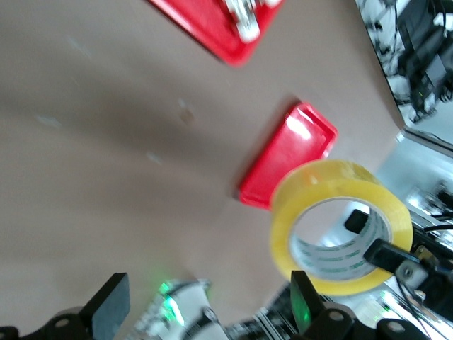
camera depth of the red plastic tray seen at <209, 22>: 50.4 cm
